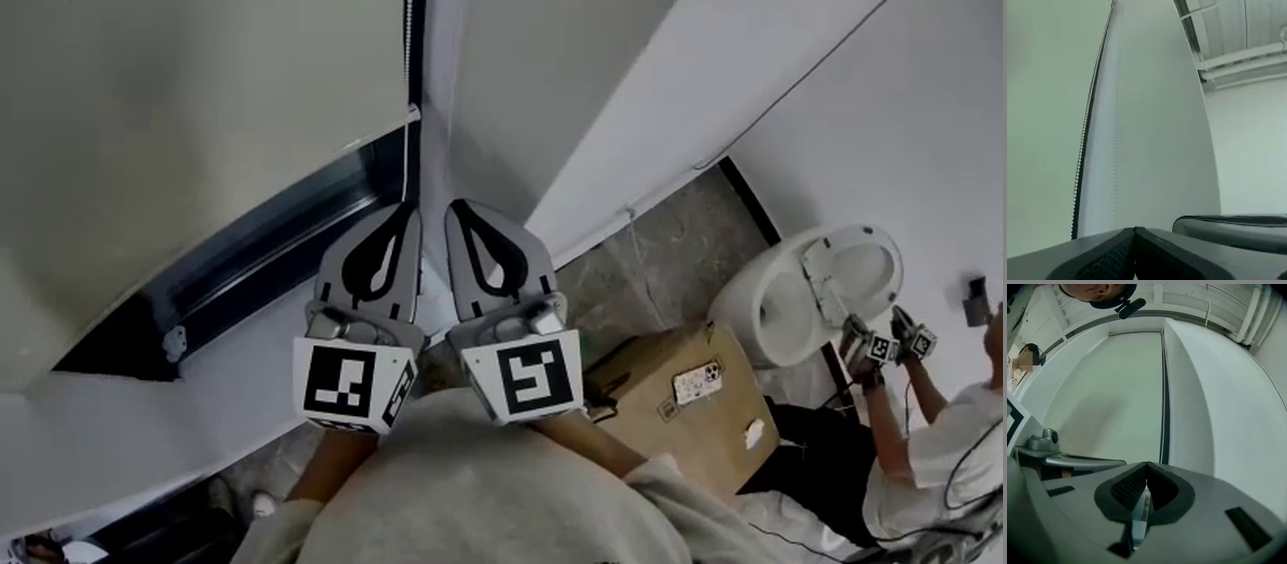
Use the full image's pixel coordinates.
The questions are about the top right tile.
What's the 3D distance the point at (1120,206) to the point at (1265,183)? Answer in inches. 62 inches
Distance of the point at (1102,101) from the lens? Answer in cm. 34 centimetres
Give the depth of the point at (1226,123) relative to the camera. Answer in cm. 169 centimetres
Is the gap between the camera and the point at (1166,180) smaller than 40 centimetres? yes
